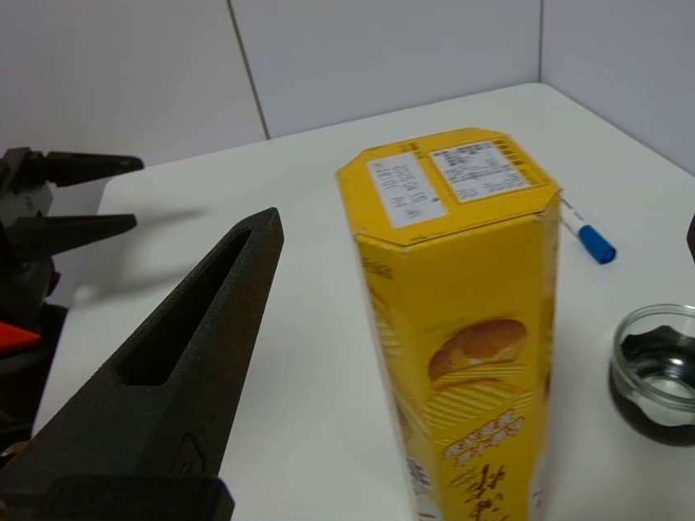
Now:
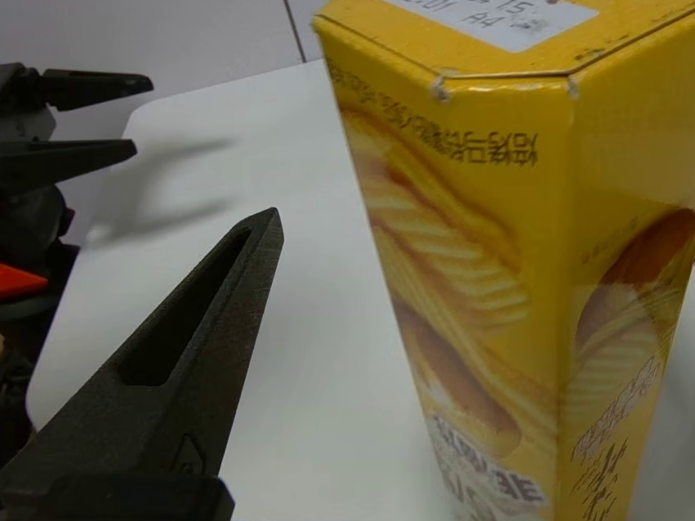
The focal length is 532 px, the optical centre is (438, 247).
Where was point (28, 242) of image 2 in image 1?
[26, 301]
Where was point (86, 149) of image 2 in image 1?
[92, 222]
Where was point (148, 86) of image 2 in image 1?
[139, 165]
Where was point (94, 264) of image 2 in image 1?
[84, 320]
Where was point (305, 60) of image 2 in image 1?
[268, 137]
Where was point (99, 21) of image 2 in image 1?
[83, 104]
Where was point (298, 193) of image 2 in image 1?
hidden
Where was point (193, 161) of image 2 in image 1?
[170, 228]
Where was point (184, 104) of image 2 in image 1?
[157, 176]
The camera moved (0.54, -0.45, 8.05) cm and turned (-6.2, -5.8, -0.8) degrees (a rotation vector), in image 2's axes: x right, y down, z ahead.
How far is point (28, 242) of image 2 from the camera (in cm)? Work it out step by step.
Match in image 1: (26, 301)
Lens distortion: small
With the camera's turn undone = (26, 301) rotated by (6.2, 5.8, 0.8) degrees = (107, 237)
Parallax in x = 107 − 28 = 79 px
Pixels from centre = 107 − 438 = -331 px
Depth = (focal length × move right − pixels from centre × move ahead) / parallax = (532 × 0.54 − (-331) × 8.05) / 79 = (287.28 − (-2664.55)) / 79 = 2951.83 / 79 = 37.4 cm
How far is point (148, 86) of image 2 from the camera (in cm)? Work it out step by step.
Match in image 1: (139, 165)
Lens distortion: small
With the camera's turn undone = (139, 165) rotated by (6.2, 5.8, 0.8) degrees = (202, 107)
Parallax in x = 202 − 148 = 54 px
Pixels from centre = 202 − 438 = -236 px
Depth = (focal length × move right − pixels from centre × move ahead) / parallax = (532 × 0.54 − (-236) × 8.05) / 54 = (287.28 − (-1899.8)) / 54 = 2187.08 / 54 = 40.5 cm
